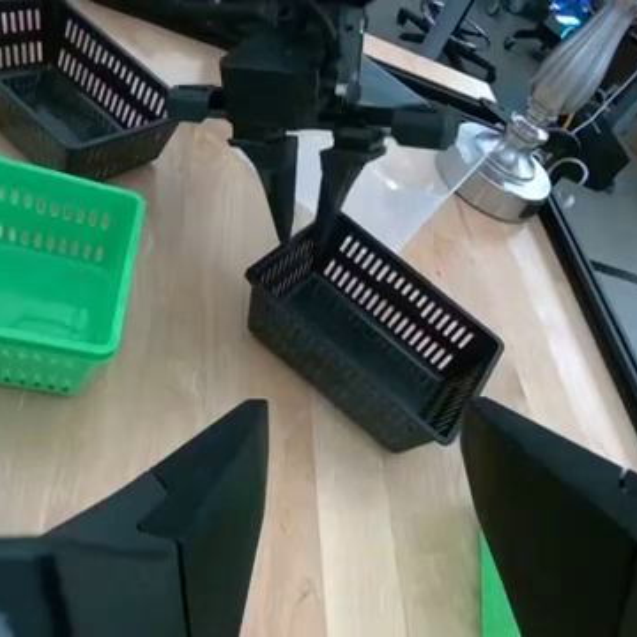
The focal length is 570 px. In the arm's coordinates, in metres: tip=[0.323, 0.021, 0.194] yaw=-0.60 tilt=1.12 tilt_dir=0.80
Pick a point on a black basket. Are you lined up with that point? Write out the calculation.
Black basket: at (351, 317)
Where the gripper would land, going straight down: below the picture
Gap right in the picture ~ 0.091 m
Gap up in the picture ~ 0.222 m
Picture right, in the arm's axes = (cos(yaw), sin(yaw)) = (cos(-0.60), sin(-0.60)) = (0.825, -0.565)
Picture up, in the arm's axes = (-sin(yaw), cos(yaw)) = (0.565, 0.825)
Move = gap right * picture right + gap up * picture up = 0.091 * (0.825, -0.565) + 0.222 * (0.565, 0.825) = (0.201, 0.132) m
New position = tip + move = (0.323, 0.021) + (0.201, 0.132) = (0.524, 0.153) m
Length of the move = sqrt(0.201**2 + 0.132**2) = 0.240 m
Lined up (within 0.02 m)? 0.240 >= 0.02, so no
